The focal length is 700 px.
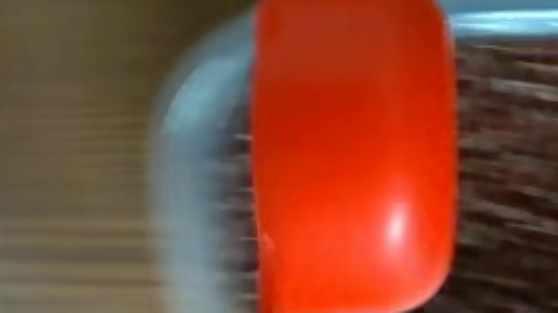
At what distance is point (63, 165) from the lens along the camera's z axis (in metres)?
0.26

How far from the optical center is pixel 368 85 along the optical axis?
4.62 inches

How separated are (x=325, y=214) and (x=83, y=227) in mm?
176

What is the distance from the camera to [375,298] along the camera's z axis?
0.12m

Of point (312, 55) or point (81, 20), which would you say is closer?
point (312, 55)

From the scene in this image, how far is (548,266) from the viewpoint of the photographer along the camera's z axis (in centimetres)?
21.3

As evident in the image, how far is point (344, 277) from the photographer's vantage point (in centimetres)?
11.5

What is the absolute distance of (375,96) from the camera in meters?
0.12

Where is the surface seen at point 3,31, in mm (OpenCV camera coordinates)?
(-98, -45, 251)

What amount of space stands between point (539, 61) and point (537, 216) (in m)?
0.05

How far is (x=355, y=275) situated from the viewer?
0.378ft

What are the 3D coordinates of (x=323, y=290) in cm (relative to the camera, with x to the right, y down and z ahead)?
(0.7, 2.2, 11.5)

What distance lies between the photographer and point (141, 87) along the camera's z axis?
9.99 inches

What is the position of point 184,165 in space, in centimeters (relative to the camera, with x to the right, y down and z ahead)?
(-2.5, 0.2, 18.8)

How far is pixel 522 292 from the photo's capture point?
21.5 centimetres

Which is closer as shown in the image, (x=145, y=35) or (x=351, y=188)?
(x=351, y=188)

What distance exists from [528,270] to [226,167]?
3.86 inches

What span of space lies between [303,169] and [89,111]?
0.16 m
